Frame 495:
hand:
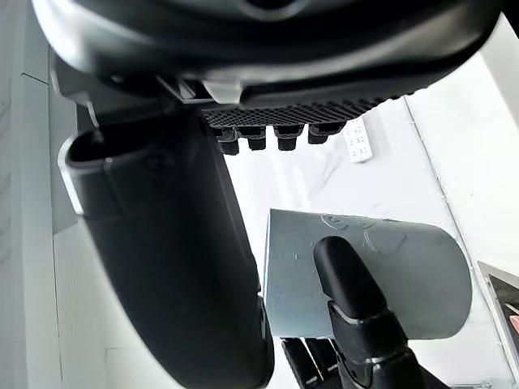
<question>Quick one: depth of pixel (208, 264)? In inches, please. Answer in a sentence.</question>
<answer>Relative to the camera, pixel (208, 264) sits at a depth of 2.3 inches.</answer>
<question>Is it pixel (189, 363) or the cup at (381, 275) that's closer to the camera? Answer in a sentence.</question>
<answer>Between pixel (189, 363) and the cup at (381, 275), the one more in the foreground is pixel (189, 363).</answer>
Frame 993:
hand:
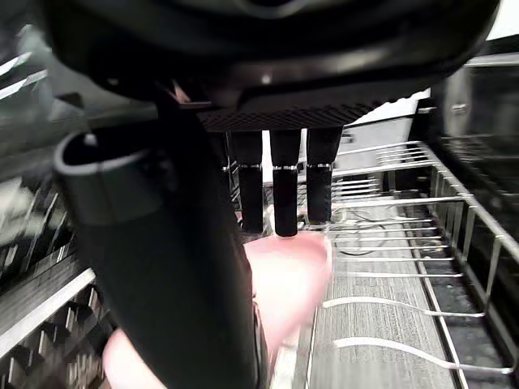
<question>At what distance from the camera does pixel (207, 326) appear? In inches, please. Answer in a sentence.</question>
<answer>From the viewpoint of this photo, pixel (207, 326) is 2.5 inches away.</answer>
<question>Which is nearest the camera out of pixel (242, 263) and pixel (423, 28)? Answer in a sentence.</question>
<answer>The nearer to the camera, of pixel (242, 263) and pixel (423, 28), is pixel (423, 28).</answer>
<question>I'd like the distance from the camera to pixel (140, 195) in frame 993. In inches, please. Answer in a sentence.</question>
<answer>The distance from the camera to pixel (140, 195) in frame 993 is 1.9 inches.</answer>
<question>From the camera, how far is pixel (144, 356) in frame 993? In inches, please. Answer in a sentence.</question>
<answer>Judging by eye, pixel (144, 356) in frame 993 is 2.5 inches from the camera.</answer>
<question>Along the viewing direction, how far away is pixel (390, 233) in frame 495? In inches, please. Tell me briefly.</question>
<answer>Pixel (390, 233) in frame 495 is at a depth of 5.3 inches.</answer>
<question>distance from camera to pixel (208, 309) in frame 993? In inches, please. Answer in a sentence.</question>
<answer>The distance from the camera to pixel (208, 309) in frame 993 is 2.6 inches.</answer>
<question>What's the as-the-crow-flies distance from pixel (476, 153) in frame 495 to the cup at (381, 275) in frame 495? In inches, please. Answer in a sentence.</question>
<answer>The distance of pixel (476, 153) in frame 495 from the cup at (381, 275) in frame 495 is about 16.4 inches.</answer>
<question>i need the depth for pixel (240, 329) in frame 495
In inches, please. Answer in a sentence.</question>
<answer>The camera is separated from pixel (240, 329) in frame 495 by 2.7 inches.</answer>
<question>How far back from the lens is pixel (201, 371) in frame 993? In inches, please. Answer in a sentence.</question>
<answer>From the lens, pixel (201, 371) in frame 993 is about 2.6 inches away.</answer>
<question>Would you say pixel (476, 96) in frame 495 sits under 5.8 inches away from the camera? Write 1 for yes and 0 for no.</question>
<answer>0</answer>
